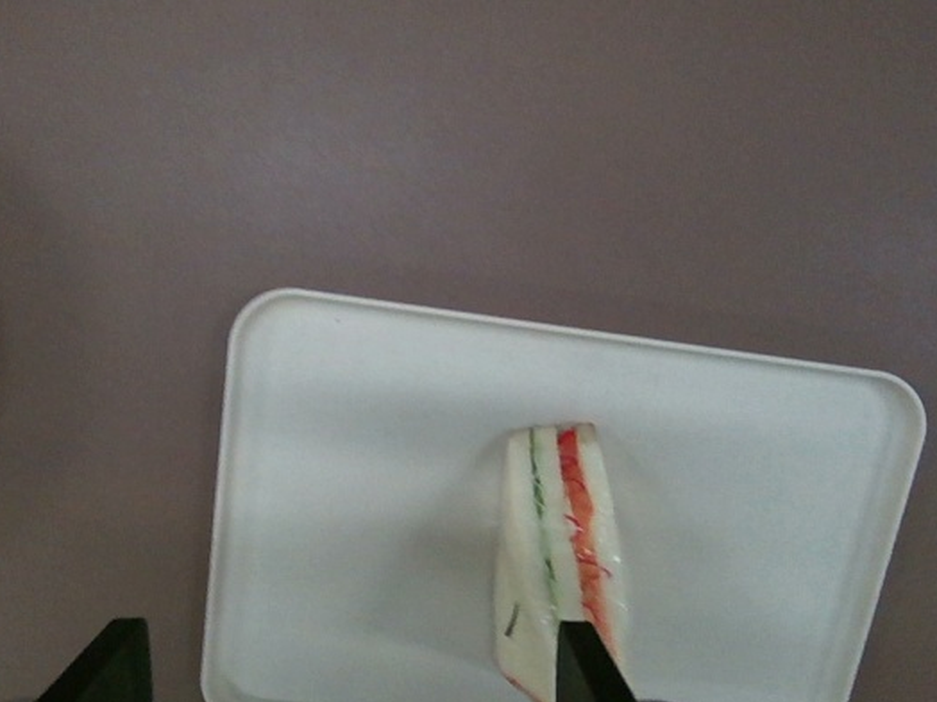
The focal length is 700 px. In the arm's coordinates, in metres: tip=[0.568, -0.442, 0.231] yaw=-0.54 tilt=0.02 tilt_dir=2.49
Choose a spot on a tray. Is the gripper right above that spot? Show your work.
Tray: pixel (760, 470)
Spot straight below the gripper: (395, 435)
Gap right in the picture ~ 0.203 m
Gap up in the picture ~ -0.023 m
Picture right, in the arm's axes = (cos(yaw), sin(yaw)) = (cos(-0.54), sin(-0.54)) = (0.858, -0.514)
Picture up, in the arm's axes = (-sin(yaw), cos(yaw)) = (0.514, 0.858)
Move = gap right * picture right + gap up * picture up = 0.203 * (0.858, -0.514) + (-0.023) * (0.514, 0.858) = (0.162, -0.124) m
Goal = tip + move = (0.568, -0.442) + (0.162, -0.124) = (0.730, -0.566) m
Length of the move = sqrt(0.162**2 + (-0.124)**2) = 0.204 m
Lined up (within 0.02 m)? 0.204 >= 0.02, so no
